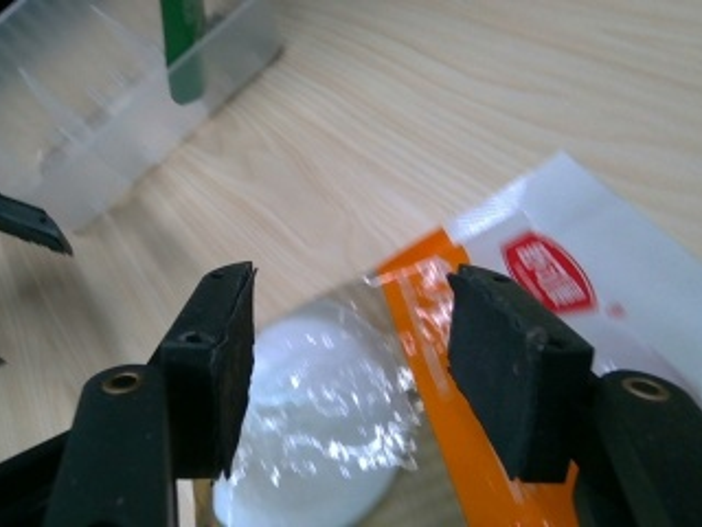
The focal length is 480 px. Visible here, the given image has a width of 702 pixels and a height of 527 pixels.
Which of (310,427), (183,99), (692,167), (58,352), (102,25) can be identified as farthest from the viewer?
(102,25)

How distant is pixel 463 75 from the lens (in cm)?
28.3

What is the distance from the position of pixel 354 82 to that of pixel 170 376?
279 mm

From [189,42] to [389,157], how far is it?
0.489ft

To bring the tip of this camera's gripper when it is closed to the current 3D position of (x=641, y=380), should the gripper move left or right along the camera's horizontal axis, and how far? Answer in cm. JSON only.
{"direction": "right", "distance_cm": 4.2}

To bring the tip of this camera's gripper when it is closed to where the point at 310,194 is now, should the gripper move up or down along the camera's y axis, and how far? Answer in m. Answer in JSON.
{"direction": "up", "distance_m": 0.047}

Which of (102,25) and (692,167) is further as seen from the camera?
(102,25)

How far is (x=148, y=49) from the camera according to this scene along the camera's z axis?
1.157 ft

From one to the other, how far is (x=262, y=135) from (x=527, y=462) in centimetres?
27.9

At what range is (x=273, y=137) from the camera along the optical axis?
1.016ft

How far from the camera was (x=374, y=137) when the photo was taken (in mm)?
282

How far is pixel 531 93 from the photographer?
26.1 cm

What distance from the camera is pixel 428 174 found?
0.840 feet

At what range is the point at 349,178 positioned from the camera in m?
0.272

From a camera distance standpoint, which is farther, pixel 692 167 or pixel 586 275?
pixel 692 167

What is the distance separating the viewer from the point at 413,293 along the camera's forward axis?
194mm

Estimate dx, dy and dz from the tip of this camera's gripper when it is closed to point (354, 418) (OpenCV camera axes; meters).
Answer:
(0.003, 0.049, 0.059)

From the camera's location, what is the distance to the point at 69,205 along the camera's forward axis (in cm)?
30.1

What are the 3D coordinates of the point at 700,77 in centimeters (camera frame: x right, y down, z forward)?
(16.0, -8.5, 23.4)

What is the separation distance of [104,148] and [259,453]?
225 millimetres

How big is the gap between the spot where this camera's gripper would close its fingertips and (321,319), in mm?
82

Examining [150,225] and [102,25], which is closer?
[150,225]

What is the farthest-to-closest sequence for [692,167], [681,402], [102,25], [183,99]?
[102,25] → [183,99] → [692,167] → [681,402]

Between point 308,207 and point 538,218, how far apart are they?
0.401ft

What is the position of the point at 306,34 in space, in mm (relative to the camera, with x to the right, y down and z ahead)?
(-34, -172, 355)

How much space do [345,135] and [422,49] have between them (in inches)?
3.02

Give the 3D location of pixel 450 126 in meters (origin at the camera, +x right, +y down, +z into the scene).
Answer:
(0.054, -0.075, 0.268)
